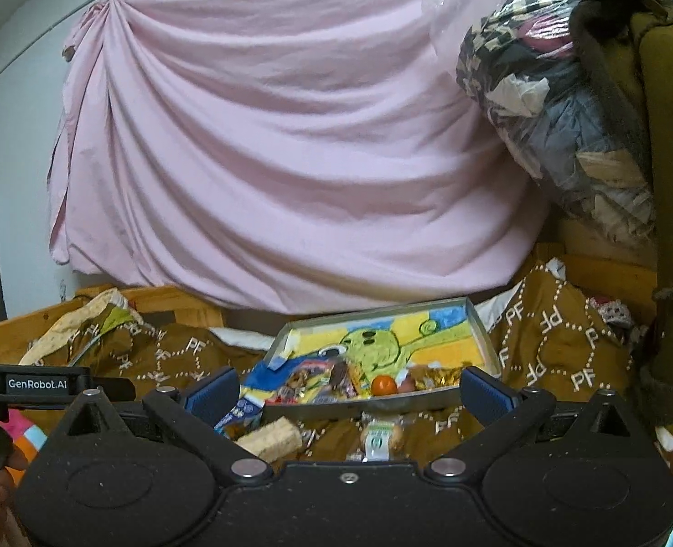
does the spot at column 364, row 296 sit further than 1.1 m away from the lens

No

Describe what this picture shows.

A black gripper faces a bed with a patterned brown cover, where a shallow tray with a colourful picture holds packaged items and a round orange-red object, in front of a hanging pink cloth.

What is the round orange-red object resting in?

The shallow tray with the colourful picture

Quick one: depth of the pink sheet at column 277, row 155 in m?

Roughly 0.639 m from the viewpoint.

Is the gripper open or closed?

The gripper is open, with its two jaws spread wide apart.

